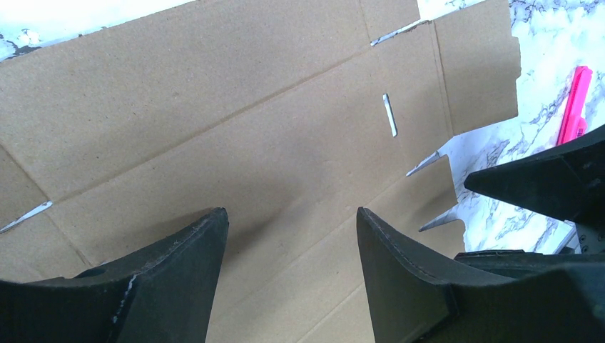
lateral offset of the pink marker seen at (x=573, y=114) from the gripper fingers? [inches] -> 12.2 inches to the right
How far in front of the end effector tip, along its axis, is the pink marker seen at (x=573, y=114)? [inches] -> 7.4 inches
